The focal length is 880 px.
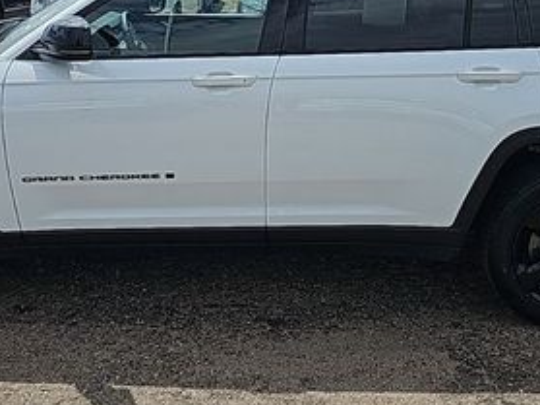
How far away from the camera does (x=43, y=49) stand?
3819mm

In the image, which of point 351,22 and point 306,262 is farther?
point 306,262

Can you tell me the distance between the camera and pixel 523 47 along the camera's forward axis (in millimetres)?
3828

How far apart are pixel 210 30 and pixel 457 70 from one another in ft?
3.65

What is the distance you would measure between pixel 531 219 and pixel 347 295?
3.32ft

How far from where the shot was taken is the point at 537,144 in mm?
3890

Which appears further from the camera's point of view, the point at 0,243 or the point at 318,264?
the point at 318,264

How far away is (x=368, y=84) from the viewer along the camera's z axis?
379cm

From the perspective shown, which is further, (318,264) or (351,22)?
(318,264)

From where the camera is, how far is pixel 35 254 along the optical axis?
13.4ft

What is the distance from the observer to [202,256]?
15.5 feet

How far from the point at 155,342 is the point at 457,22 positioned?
1.96m

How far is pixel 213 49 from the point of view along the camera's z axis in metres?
3.85

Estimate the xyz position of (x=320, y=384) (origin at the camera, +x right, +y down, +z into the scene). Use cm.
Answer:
(21, 74, 367)

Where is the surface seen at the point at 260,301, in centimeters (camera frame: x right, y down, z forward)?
(-5, 48, 438)

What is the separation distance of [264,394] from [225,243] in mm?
741

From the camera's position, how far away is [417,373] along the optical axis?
3.76m

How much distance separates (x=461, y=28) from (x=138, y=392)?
207 cm

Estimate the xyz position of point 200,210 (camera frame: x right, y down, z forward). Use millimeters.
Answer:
(-313, 32, 3961)

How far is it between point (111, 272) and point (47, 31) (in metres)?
1.44

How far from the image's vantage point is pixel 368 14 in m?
3.86
